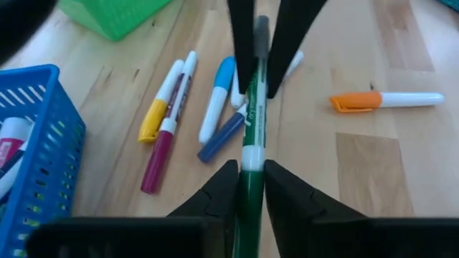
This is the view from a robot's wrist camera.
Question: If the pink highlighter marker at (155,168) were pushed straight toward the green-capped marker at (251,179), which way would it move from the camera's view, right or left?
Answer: Right

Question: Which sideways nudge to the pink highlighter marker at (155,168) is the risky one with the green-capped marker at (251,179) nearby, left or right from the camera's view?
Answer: Right

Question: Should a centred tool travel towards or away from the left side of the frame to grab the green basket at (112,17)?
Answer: Towards

